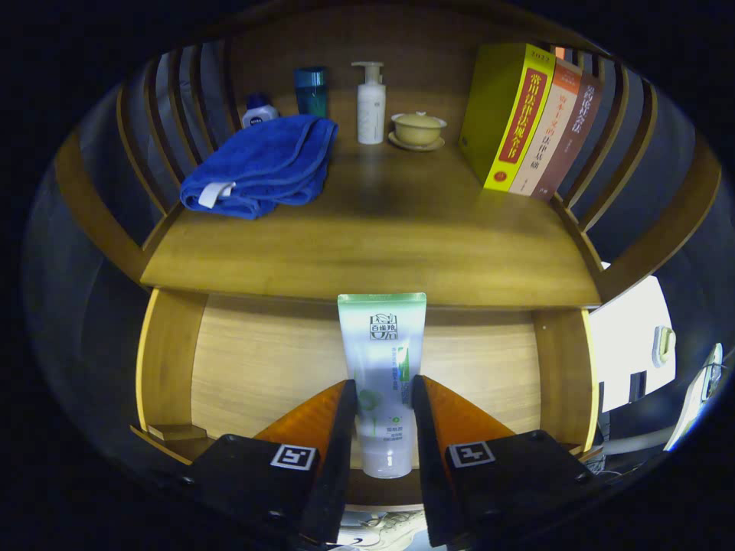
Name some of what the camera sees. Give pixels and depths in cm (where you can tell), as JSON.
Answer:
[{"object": "white pump bottle", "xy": [370, 103], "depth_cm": 32.9}, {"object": "wooden countertop", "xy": [379, 237], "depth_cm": 27.1}, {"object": "lidded bowl", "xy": [417, 128], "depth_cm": 34.0}, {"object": "folded blue towel", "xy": [264, 164], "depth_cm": 26.7}, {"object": "small white bottle", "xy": [259, 112]}, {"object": "blue cup", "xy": [311, 90]}]

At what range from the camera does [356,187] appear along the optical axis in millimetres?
322

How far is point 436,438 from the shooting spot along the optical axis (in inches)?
2.88

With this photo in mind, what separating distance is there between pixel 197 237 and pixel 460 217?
1.130 feet

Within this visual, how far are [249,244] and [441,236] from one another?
0.725 ft

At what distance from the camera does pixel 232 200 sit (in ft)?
0.902

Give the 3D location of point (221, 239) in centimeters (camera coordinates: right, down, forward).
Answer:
(-18.3, -5.4, 27.4)

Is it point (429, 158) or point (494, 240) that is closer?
point (494, 240)

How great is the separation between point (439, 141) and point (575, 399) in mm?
509

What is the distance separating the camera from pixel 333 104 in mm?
357

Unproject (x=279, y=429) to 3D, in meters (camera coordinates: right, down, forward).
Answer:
(-0.038, 0.073, 0.081)

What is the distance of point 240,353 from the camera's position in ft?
0.991

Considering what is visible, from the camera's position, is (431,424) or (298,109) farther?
(298,109)

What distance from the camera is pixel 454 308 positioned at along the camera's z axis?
223 mm

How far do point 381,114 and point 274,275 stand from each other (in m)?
0.365

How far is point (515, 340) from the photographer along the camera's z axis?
0.301 metres

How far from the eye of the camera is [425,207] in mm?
300

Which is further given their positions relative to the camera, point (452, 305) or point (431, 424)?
point (452, 305)
